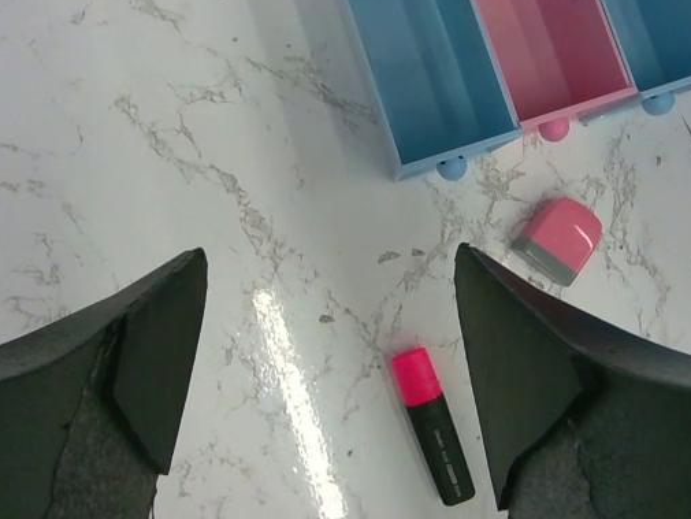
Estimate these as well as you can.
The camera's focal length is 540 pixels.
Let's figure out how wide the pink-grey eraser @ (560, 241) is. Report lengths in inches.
1.8

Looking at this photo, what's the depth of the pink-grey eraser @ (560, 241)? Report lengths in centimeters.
36.4

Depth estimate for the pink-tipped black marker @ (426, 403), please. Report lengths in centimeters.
35.9

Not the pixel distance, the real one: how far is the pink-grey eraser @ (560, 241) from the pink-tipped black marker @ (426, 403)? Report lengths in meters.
0.142

